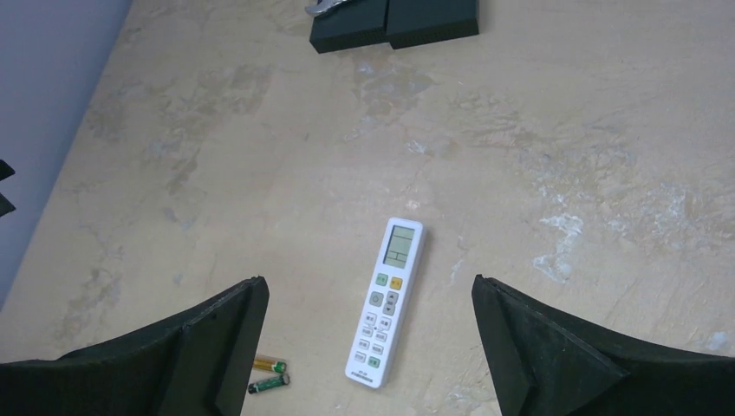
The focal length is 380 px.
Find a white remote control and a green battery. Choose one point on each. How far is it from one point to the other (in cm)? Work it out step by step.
White remote control: at (396, 263), depth ≈ 34.2 cm
Green battery: at (279, 380), depth ≈ 36.0 cm
Offset in the image plane ≈ 16.0 cm
Depth offset = 36.0 - 34.2 = 1.8 cm
Total distance = sqrt(offset in the image plane^2 + depth offset^2) = sqrt(16.0^2 + 1.8^2) = 16.1 cm
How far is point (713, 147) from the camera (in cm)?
29.7
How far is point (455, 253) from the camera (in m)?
0.345
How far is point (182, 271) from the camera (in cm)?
45.8
